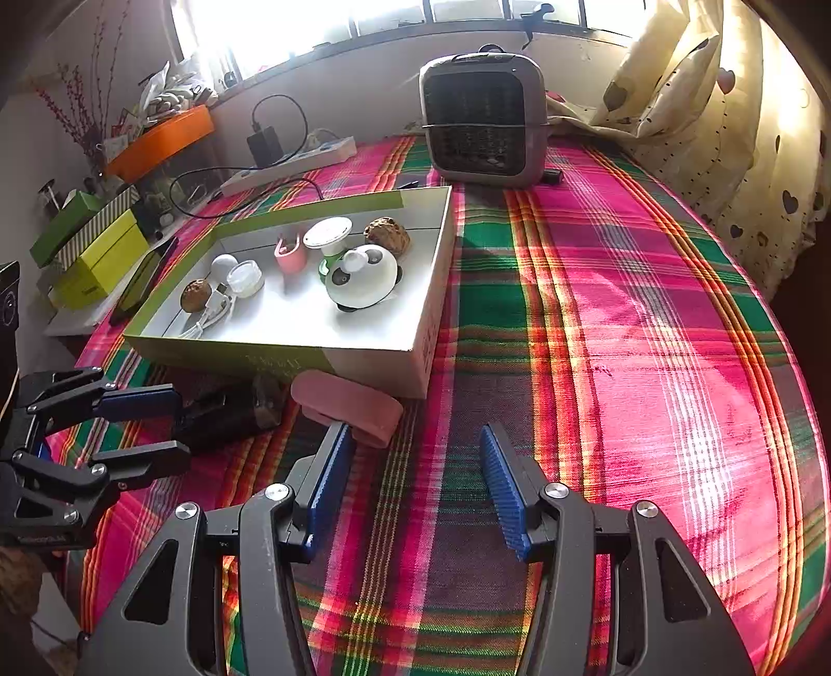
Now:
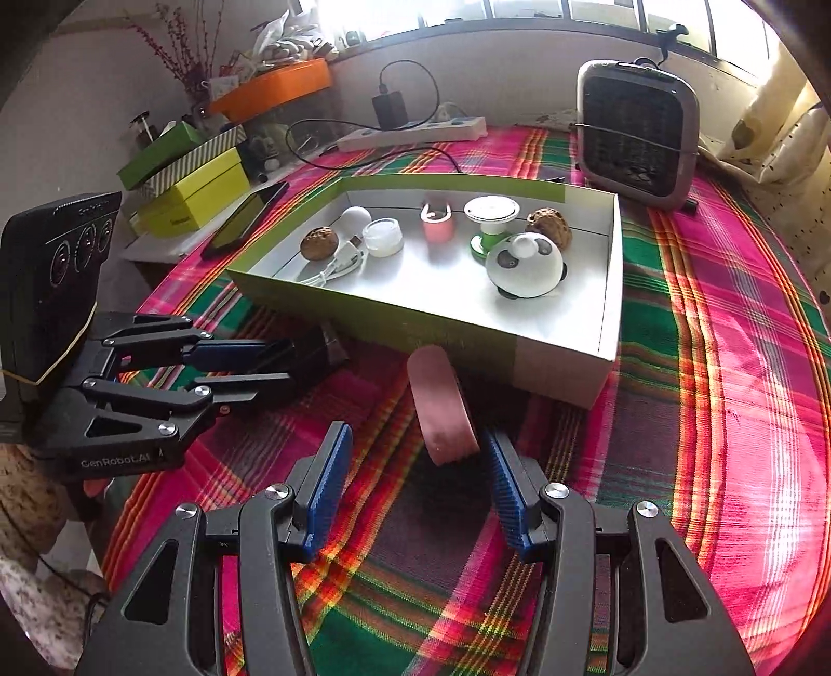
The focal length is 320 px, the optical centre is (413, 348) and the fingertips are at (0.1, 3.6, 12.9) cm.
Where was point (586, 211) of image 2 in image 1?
[425, 210]
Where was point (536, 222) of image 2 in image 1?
[370, 234]
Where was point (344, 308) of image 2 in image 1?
[217, 354]
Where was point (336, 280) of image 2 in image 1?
[210, 327]
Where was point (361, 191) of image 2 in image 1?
[232, 237]
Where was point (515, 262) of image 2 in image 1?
[347, 277]
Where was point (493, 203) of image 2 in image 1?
[329, 225]
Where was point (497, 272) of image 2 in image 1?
[334, 290]
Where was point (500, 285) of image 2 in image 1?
[339, 302]
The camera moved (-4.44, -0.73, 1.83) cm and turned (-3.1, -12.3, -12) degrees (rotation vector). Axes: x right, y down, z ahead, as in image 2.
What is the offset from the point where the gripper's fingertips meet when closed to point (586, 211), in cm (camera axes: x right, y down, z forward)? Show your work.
Same point in image 1: (425, 210)
Lens distortion: too large to triangulate
Estimated depth ≈ 18.4 cm
Right of the camera ≈ 12.1 cm
Down from the camera ≈ -9.6 cm
From the fingertips = (right, down, depth) - fingertips = (12.1, -9.6, 18.4) - (0.1, 3.6, 12.9) = (12.0, -13.2, 5.5) cm
If I closed now, would that point be between the fingertips? no
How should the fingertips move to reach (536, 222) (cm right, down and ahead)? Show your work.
Same point in image 1: (370, 234)
Lens distortion: too large to triangulate
Estimated depth ≈ 17.5 cm
Right of the camera ≈ 7.6 cm
Down from the camera ≈ -7.7 cm
From the fingertips = (right, down, depth) - fingertips = (7.6, -7.7, 17.5) - (0.1, 3.6, 12.9) = (7.5, -11.3, 4.6) cm
If I closed now, would that point be between the fingertips? no
